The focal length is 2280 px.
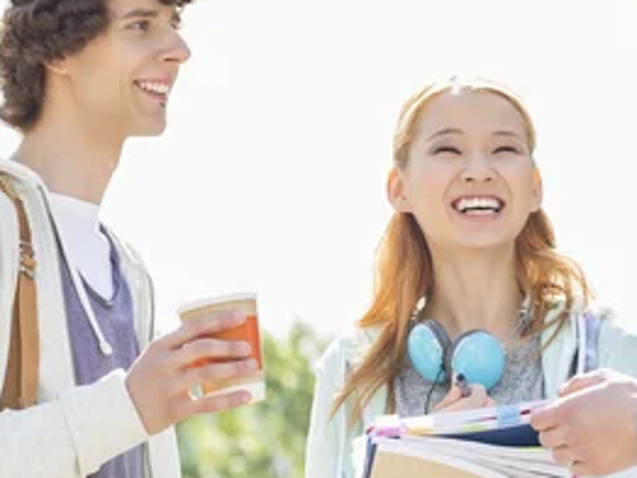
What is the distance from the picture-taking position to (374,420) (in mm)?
5120

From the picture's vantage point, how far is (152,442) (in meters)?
5.12

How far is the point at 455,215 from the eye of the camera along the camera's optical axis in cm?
554

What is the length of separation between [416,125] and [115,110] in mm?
824

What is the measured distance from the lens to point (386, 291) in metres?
5.72

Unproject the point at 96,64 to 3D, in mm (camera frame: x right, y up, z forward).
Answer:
(-505, 397, 5178)

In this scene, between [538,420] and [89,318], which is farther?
[89,318]

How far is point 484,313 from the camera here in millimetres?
5620

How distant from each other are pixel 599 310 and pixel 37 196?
1.44 meters

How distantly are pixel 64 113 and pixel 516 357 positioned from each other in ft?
4.05

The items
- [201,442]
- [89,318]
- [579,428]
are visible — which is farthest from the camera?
[201,442]

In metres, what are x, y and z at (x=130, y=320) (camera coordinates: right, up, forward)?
(-0.43, -0.19, 5.22)

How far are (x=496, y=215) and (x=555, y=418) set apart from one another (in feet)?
5.20

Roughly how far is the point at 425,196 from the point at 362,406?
0.53 m

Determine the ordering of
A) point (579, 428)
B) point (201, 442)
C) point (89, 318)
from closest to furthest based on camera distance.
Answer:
point (579, 428)
point (89, 318)
point (201, 442)

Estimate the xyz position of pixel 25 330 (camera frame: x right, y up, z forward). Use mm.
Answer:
(-621, -194, 4815)

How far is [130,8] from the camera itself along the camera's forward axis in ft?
17.1

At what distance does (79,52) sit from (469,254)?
43.7 inches

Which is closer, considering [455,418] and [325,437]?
[455,418]

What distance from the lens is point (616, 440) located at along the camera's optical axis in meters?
3.93

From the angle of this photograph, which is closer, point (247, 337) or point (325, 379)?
point (247, 337)

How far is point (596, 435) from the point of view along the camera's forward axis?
395cm

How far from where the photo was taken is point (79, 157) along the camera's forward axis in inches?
205
